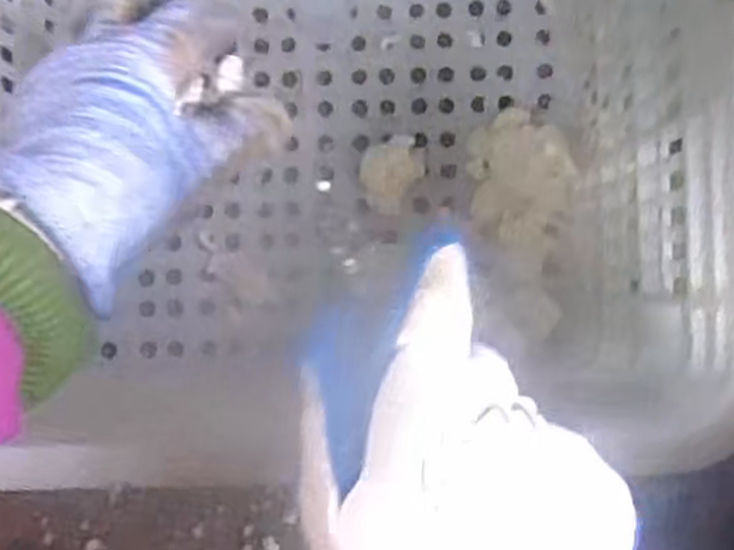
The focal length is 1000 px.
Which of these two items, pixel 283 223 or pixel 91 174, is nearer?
pixel 91 174

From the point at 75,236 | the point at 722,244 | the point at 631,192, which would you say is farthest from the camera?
the point at 631,192

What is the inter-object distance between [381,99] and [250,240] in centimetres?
12.6

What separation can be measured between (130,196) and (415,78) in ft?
1.20

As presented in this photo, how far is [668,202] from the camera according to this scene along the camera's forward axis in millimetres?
473

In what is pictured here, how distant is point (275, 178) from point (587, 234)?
0.661ft

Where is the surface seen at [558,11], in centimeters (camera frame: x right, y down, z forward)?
(12.4, -17.1, 64.8)

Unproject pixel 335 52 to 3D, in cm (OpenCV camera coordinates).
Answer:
(-2.1, -14.6, 65.4)

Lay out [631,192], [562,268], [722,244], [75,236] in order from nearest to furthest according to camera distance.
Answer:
[75,236] → [722,244] → [631,192] → [562,268]

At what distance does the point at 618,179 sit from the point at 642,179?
0.05 metres

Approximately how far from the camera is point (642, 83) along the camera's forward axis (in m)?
0.50

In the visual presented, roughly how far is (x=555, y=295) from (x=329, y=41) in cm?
22.1

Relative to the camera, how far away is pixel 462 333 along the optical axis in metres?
0.27

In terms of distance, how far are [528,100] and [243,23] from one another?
0.19 metres

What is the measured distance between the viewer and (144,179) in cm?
32.4

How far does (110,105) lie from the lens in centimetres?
33.0

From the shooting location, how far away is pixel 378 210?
637 mm

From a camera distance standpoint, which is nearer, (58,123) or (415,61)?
(58,123)

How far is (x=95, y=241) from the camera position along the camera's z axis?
0.31 meters

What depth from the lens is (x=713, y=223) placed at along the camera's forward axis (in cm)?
41.1

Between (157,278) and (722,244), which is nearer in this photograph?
(722,244)

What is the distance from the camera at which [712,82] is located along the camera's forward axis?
0.41 meters

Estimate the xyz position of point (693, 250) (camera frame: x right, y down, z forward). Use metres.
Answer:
(0.141, -0.011, 0.432)
